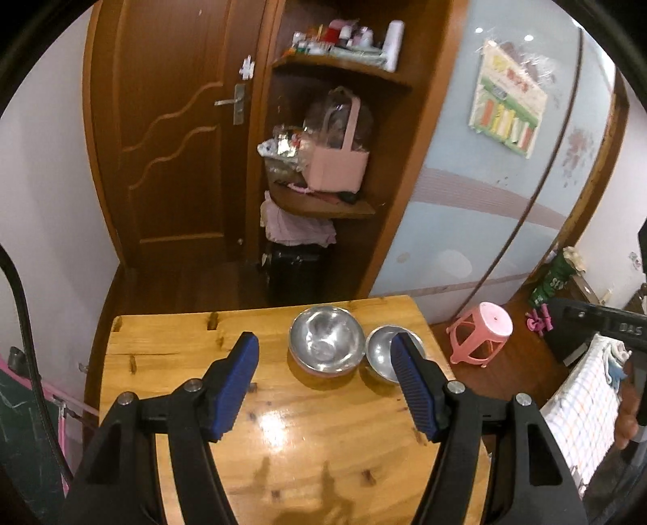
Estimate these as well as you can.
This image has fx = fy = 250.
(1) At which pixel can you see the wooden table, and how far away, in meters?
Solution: (181,363), 0.356 meters
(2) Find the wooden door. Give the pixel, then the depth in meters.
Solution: (177,133), 0.850 meters
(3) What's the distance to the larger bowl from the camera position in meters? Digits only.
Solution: 0.403
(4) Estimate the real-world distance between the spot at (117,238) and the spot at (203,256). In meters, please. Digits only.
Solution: 0.575
